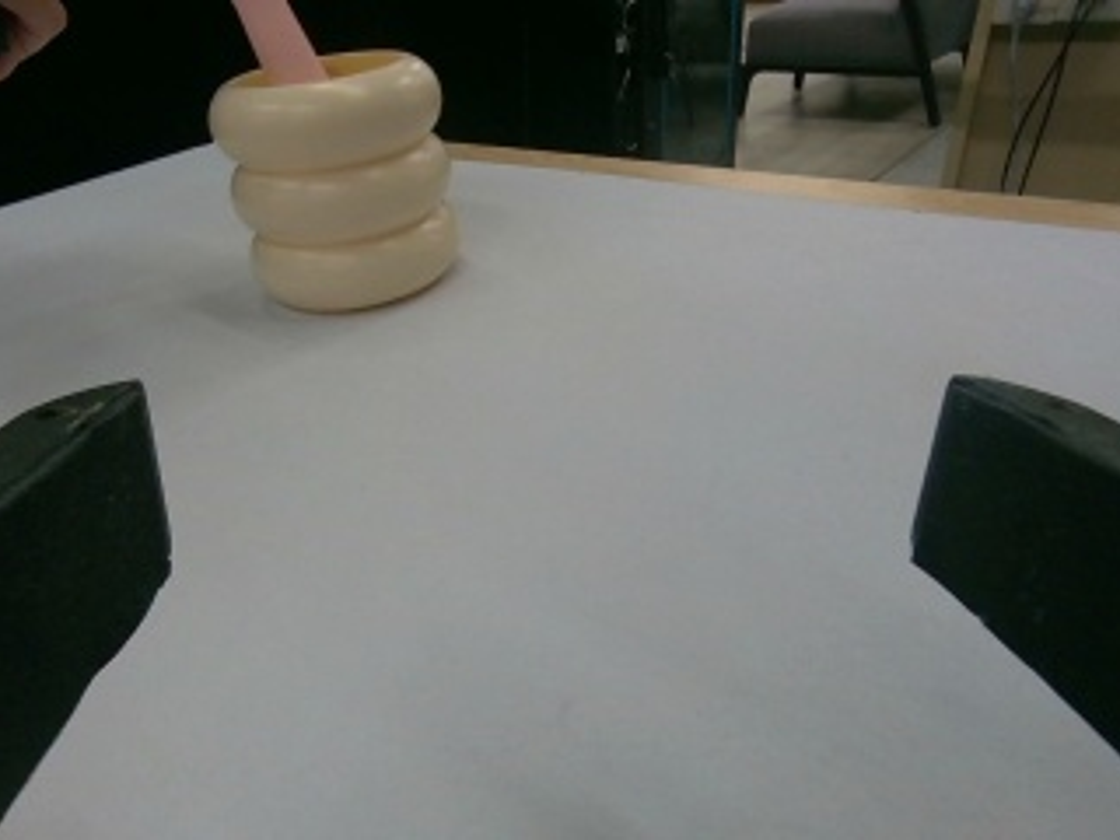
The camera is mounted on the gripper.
Grasp planning: width of the cup located at <334, 148> in inches? -> 3.7 in.
